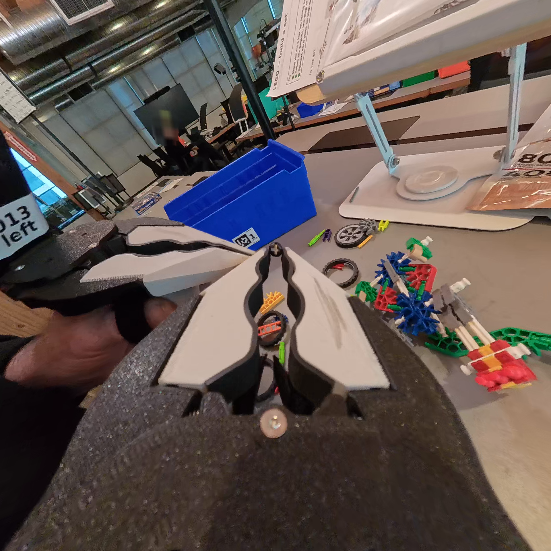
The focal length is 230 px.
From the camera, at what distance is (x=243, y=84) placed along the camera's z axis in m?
0.989

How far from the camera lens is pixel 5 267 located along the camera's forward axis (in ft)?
0.496

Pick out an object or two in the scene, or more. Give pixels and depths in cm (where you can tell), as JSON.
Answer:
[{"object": "model", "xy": [414, 312], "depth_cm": 18.4}, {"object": "black tyre ring", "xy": [340, 272]}]

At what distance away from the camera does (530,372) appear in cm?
12.4

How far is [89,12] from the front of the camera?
2.940 m

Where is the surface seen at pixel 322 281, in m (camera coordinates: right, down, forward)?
(0.021, 0.003, 0.104)

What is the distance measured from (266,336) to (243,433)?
0.771 ft

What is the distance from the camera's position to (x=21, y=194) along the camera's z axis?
0.488 ft

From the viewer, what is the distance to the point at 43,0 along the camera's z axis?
291.6cm

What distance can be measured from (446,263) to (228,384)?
263 millimetres

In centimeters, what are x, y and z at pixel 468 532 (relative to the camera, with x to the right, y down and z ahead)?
(3.2, 4.2, 3.8)

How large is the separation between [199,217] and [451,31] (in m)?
0.482

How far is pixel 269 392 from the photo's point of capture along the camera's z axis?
228 mm

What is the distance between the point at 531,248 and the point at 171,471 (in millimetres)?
314

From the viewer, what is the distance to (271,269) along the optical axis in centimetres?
36.4

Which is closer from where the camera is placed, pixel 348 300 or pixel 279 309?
pixel 348 300

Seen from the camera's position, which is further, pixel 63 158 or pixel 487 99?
pixel 63 158

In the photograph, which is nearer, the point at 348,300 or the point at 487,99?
the point at 348,300
